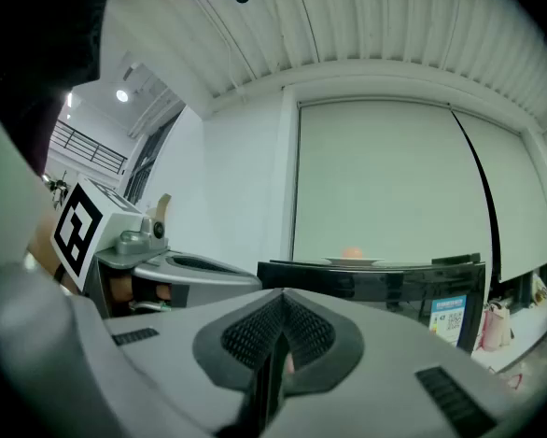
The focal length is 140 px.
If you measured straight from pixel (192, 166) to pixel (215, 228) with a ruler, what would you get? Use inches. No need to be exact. 34 in
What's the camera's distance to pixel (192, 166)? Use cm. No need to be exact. 138 cm
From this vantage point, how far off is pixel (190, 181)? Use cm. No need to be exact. 131 cm
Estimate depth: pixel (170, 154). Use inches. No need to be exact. 70 in
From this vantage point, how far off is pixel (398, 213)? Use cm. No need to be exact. 74 cm
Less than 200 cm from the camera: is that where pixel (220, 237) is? yes
